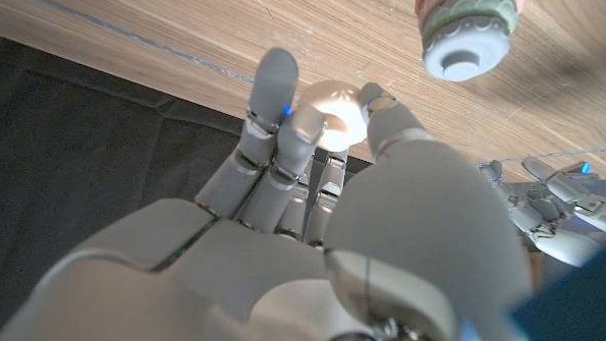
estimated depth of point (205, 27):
36 centimeters
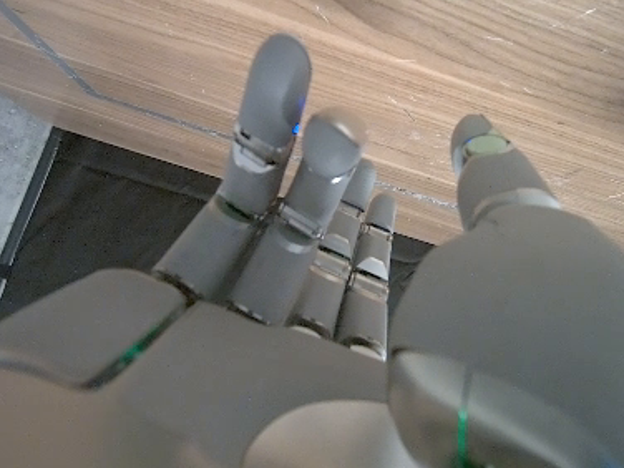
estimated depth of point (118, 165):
75 centimeters
